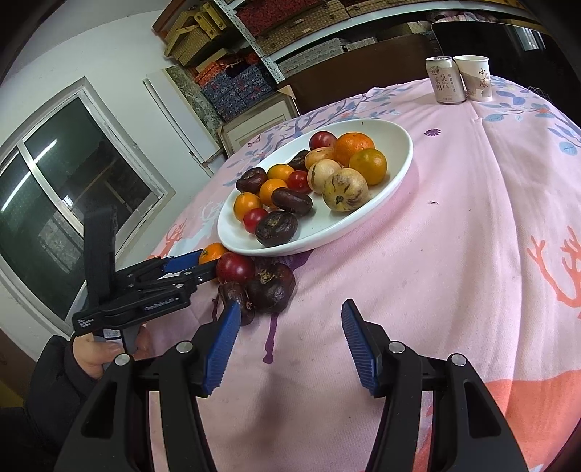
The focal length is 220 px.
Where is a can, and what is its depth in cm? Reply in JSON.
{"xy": [446, 85], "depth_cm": 24.0}
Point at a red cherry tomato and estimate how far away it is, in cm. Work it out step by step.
Pixel: (255, 215)
Edges: (246, 229), (260, 208)
Size in pixels = √((260 − 246)² + (229 − 208)²) = 25 px
Real size ≈ 2.9 cm
Distance from the camera = focal length × real size / size in pixels = 220 × 2.9 / 25 = 25.5 cm
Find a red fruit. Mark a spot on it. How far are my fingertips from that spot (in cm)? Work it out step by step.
Where the fingertips would meet: pixel (293, 309), depth ≈ 12.9 cm
Red fruit: pixel (236, 268), depth ≈ 20.5 cm
Ahead = object depth − fingertip depth = 20.5 − 12.9 = 7.6 cm
Right of the fingertips ≈ -5.3 cm
Down from the fingertips ≈ -1.7 cm
Straight-line distance = √(ahead² + right² + down²) = √(7.6² + (-5.3)² + (-1.7)²) = 9.4 cm
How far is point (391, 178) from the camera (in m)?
0.196
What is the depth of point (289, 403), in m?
0.118
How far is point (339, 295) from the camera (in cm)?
16.1
